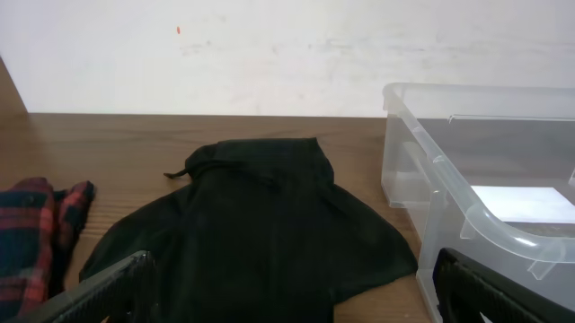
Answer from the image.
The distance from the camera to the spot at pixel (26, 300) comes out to 21.5cm.
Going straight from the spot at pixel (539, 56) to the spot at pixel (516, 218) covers 35.6cm.
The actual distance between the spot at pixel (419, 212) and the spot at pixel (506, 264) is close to 12.6cm.
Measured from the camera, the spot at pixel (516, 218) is 36.3cm away.
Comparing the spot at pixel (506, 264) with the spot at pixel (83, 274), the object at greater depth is the spot at pixel (83, 274).
